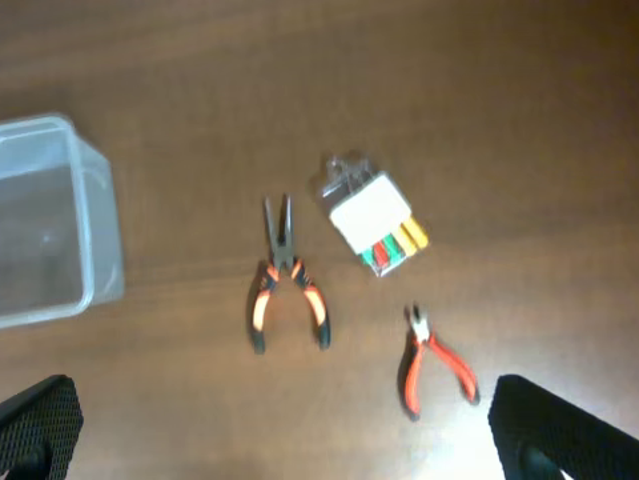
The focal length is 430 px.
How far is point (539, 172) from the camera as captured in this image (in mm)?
479

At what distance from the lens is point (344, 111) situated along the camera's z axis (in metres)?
0.484

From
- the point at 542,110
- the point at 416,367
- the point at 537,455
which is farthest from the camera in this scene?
the point at 542,110

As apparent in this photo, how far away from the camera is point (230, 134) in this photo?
48.1 centimetres

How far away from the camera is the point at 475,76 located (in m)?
0.489

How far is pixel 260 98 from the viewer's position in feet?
1.591

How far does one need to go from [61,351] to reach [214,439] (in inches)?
7.74

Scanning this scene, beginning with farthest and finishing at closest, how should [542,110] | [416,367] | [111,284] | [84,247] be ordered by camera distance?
1. [542,110]
2. [416,367]
3. [111,284]
4. [84,247]

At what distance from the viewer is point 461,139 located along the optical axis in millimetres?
482

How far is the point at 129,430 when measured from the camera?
44.9 centimetres

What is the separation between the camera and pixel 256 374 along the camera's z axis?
1.496 ft

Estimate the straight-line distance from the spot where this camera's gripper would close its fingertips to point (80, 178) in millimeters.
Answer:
359

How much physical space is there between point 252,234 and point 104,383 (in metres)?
0.231

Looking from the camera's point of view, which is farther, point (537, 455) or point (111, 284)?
point (111, 284)

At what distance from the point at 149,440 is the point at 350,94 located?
43.8 centimetres

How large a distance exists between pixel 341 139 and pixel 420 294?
187 millimetres

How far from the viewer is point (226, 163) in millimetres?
477

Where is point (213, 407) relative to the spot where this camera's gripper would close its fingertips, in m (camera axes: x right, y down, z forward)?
(-0.104, 0.144, 0.358)

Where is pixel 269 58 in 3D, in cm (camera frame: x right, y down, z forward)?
(-5.8, -20.8, 49.0)

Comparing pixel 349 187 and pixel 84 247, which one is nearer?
pixel 84 247

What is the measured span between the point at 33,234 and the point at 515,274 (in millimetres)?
534

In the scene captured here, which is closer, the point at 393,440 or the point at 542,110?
the point at 393,440

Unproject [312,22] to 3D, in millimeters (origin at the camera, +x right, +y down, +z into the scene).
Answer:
(-9, -250, 494)

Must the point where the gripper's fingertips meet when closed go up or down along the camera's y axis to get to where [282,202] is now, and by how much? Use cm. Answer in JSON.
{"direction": "up", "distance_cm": 7.6}

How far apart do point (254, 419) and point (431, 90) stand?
1.327 ft

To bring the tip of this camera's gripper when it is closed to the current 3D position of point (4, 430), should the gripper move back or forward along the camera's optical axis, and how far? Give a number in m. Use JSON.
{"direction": "back", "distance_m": 0.028}

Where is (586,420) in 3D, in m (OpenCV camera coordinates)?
(0.043, 0.029, 0.074)
